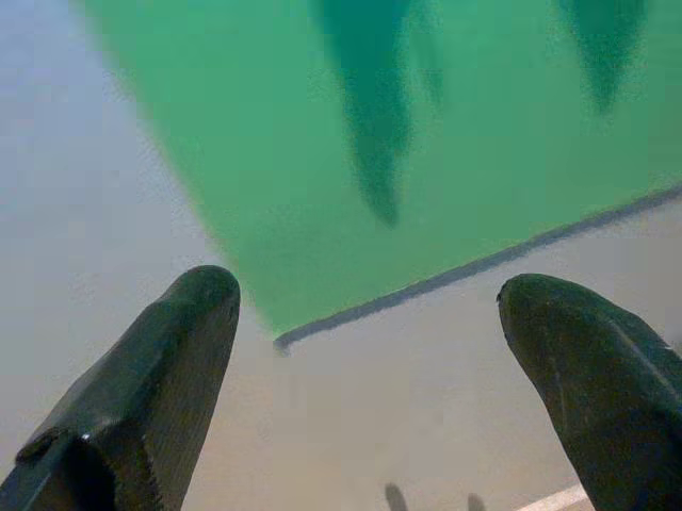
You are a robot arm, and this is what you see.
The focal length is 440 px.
[request] Kindly provide the distance between the spot at (22, 407) and the spot at (309, 229). (in cm) Digits only.
[reply] 20.2
[request] Kindly provide the distance between the spot at (298, 180) and the spot at (546, 143). (in cm) Digits only.
[reply] 12.4
[request] Kindly provide the distance between the spot at (553, 332) and the spot at (386, 72). (in cm) Digits only.
[reply] 13.2
